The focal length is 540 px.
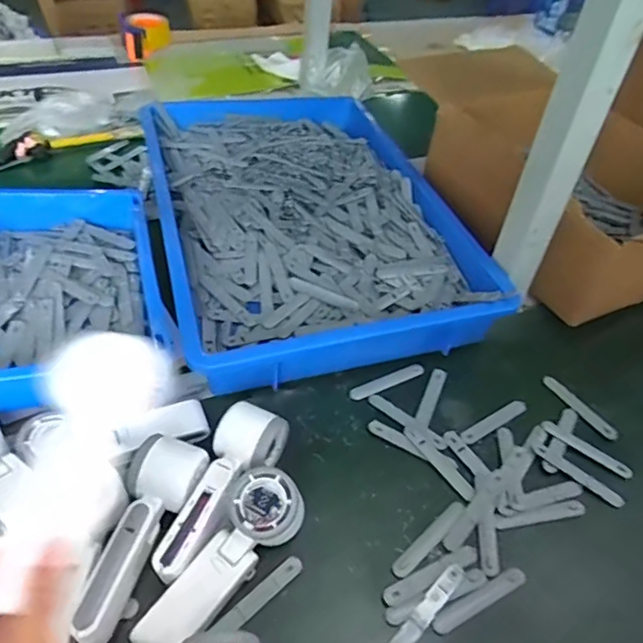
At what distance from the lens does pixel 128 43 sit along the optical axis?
3.874 ft

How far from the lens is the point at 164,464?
0.480 m

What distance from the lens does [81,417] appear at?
0.477 metres

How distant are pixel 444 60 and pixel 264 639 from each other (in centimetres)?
77.3

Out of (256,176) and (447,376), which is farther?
(256,176)

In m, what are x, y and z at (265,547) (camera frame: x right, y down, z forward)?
(-0.049, 0.199, 0.476)

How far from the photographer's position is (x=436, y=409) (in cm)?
59.7

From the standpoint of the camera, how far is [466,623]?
0.448 metres

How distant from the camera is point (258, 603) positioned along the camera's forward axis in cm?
45.0

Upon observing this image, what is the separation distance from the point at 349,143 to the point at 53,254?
470 millimetres

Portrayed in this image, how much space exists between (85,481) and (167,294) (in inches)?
8.23

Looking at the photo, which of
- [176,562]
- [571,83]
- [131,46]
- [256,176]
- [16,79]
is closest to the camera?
[176,562]

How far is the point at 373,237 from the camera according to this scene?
0.733m

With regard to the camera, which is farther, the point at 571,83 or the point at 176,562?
the point at 571,83

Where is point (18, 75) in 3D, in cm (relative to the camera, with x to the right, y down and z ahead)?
(-60.4, -48.9, 107.9)

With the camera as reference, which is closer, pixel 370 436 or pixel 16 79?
pixel 370 436

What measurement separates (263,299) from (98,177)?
1.297ft

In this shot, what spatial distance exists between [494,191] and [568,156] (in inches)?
11.38

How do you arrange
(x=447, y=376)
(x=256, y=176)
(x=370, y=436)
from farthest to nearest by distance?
(x=256, y=176) → (x=447, y=376) → (x=370, y=436)

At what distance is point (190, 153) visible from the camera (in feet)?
2.690

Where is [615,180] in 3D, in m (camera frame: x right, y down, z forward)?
(0.547, -0.263, 1.008)

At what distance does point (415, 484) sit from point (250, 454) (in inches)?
6.60

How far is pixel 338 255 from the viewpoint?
2.328 ft
